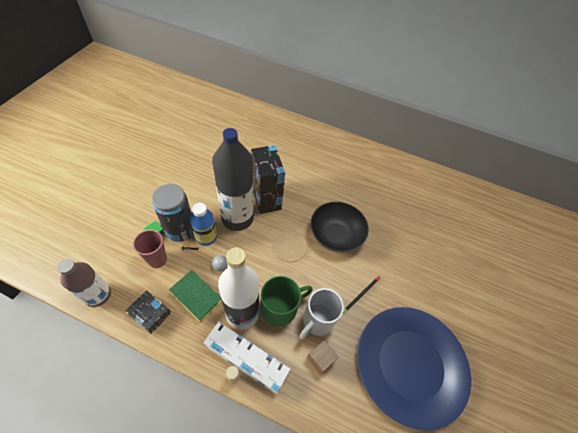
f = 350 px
How far is it from the bowl located at <339, 226> over to the jar located at <172, 212>? Reply in plain English. 43.7 centimetres
How far is it from the mug located at <322, 309> over to point <165, 376>? Reply in plain English. 85.6 centimetres
How far is it from point <529, 230> over to point <574, 363>? Reply in plain English. 36.1 centimetres
How far is it from point <163, 371> over to point <200, 308>? Reply in plain English. 74.9 centimetres
How far is it from point <218, 223> over to point <94, 106>? Reply in plain English. 62.6 centimetres
Determine whether point <529, 230> or the mug located at <322, 309> is closer to the camera. Reply in plain English. The mug located at <322, 309> is closer.
Find the depth of the jar located at <172, 212>. Reply in plain English. 78.3 centimetres or so.
How much farther into the scene does point <165, 376> lie than the bowl located at <339, 226>? Reply in plain English. About 38.3 centimetres further away.
